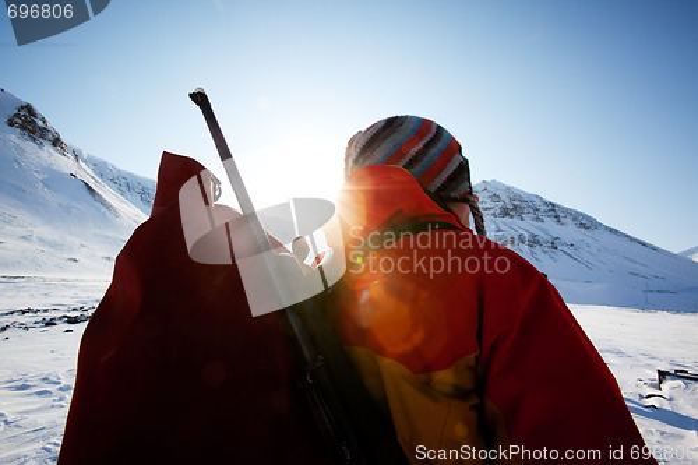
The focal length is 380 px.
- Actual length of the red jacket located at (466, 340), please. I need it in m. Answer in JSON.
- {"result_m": 0.610}
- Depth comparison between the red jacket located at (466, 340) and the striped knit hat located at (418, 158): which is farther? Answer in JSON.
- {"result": "striped knit hat"}
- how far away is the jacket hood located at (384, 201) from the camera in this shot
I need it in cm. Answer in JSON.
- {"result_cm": 66.0}
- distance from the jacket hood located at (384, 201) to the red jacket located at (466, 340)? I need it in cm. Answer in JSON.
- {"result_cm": 25.9}
